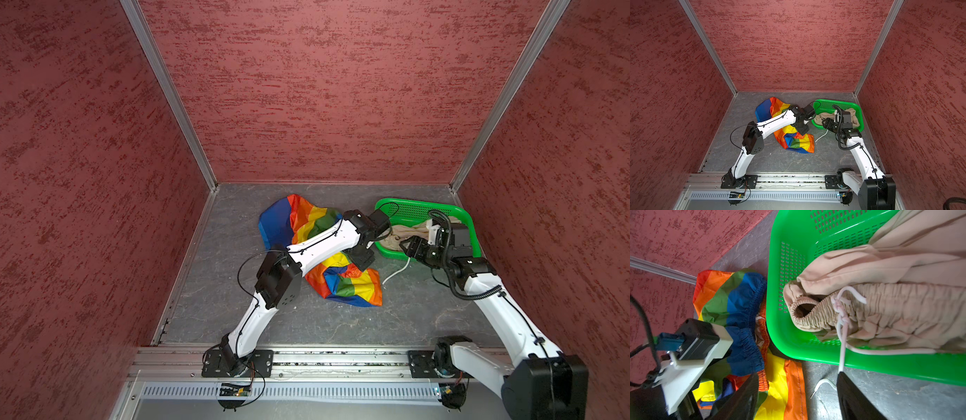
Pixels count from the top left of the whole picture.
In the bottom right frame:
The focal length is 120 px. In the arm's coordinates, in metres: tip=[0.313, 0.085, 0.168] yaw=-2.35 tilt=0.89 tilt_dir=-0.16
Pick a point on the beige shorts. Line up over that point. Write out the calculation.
Beige shorts: pixel (885, 311)
Spot straight below the gripper: (825, 365)
Gap right in the picture ≈ 0.068 m
Gap up in the picture ≈ 0.054 m
Picture right, in the arm's axes = (cos(yaw), sin(yaw)) = (cos(-2.35), sin(-2.35)) = (-0.703, -0.711)
Picture up, in the arm's axes = (-sin(yaw), cos(yaw)) = (0.711, -0.703)
Move = gap right · picture right + gap up · picture up = 0.068 · (-0.703, -0.711) + 0.054 · (0.711, -0.703) = (-0.009, -0.086) m
New position = tip + move = (0.313, 0.085) + (-0.009, -0.086) = (0.304, -0.001) m
Distance to move = √((-0.009)² + (-0.086)²) = 0.086 m
Already lined up (within 0.02 m)? 0.086 ≥ 0.02, so no
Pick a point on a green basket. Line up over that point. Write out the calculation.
Green basket: pixel (788, 246)
Spot straight below the gripper: (825, 365)
Gap right in the picture ≈ -0.071 m
Gap up in the picture ≈ 0.203 m
Picture right, in the arm's axes = (cos(yaw), sin(yaw)) = (cos(-2.35), sin(-2.35)) = (-0.703, -0.711)
Picture up, in the arm's axes = (-sin(yaw), cos(yaw)) = (0.711, -0.703)
Move = gap right · picture right + gap up · picture up = -0.071 · (-0.703, -0.711) + 0.203 · (0.711, -0.703) = (0.194, -0.092) m
New position = tip + move = (0.313, 0.085) + (0.194, -0.092) = (0.507, -0.007) m
Distance to move = √(0.194² + (-0.092)²) = 0.215 m
Already lined up (within 0.02 m)? 0.215 ≥ 0.02, so no
